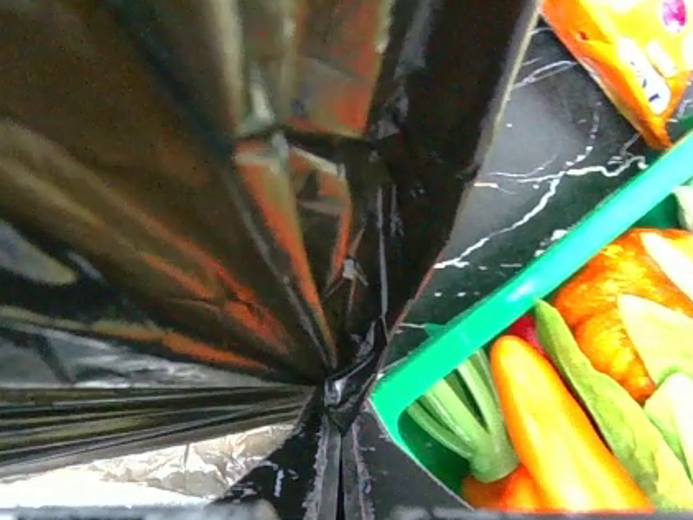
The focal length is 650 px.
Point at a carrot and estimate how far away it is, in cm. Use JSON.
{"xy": [578, 476], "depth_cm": 21.7}
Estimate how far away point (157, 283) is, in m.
0.189
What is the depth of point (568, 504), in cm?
21.9
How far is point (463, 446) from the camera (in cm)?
25.6
